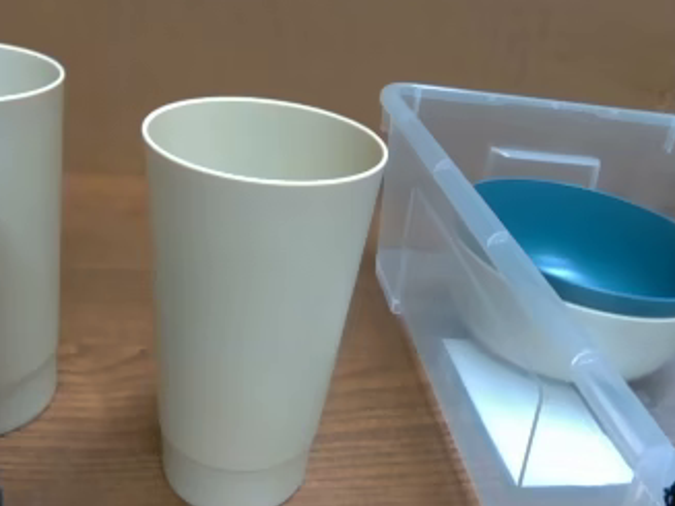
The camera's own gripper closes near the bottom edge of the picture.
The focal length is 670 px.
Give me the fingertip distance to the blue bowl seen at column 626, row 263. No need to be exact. 17 inches
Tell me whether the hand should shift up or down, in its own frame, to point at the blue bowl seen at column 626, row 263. down
